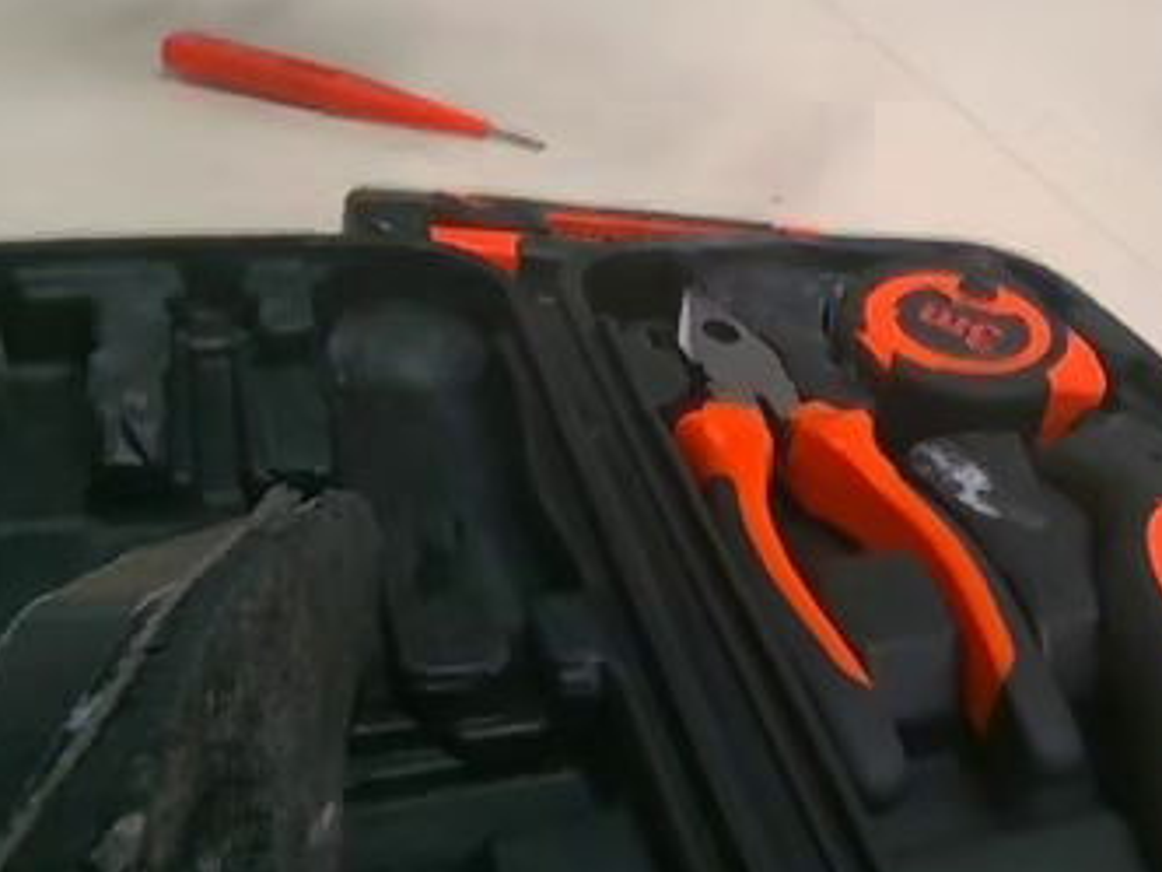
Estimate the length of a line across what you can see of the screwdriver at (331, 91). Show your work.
True size ≈ 12.3 cm
Edge pixels: (161, 49), (545, 145)
Size in the image = √((545 − 161)² + (145 − 49)²) = 396 px
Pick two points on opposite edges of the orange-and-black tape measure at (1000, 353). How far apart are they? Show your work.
True size ≈ 6.1 cm
Edge pixels: (845, 339), (1099, 363)
Size in the image = √((1099 − 845)² + (363 − 339)²) = 255 px
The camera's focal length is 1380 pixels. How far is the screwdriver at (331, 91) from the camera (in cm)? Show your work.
Depth = focal length × true size ÷ size in the image = 1380 × 12.3 ÷ 396 = 42.9 cm
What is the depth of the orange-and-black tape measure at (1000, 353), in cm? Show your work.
Depth = focal length × true size ÷ size in the image = 1380 × 6.1 ÷ 255 = 33.0 cm
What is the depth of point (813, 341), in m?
0.327
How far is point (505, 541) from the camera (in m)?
0.248
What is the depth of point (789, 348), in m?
0.321
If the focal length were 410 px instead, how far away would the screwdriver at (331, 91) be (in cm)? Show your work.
Depth = focal length × true size ÷ size in the image = 410 × 12.3 ÷ 396 = 12.7 cm
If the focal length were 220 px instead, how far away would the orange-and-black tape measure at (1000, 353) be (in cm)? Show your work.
Depth = focal length × true size ÷ size in the image = 220 × 6.1 ÷ 255 = 5.3 cm
